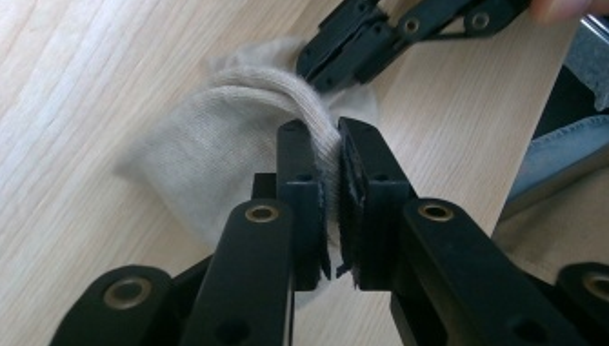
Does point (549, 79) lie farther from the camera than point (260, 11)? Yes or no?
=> Yes.
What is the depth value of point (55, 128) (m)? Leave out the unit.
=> 0.15
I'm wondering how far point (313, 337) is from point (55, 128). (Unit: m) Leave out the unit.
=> 0.13
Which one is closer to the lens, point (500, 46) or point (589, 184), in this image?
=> point (500, 46)
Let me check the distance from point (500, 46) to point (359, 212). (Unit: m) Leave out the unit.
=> 0.18
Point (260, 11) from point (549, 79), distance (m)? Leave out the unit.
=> 0.16
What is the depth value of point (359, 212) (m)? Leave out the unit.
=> 0.08
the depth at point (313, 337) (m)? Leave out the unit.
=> 0.17
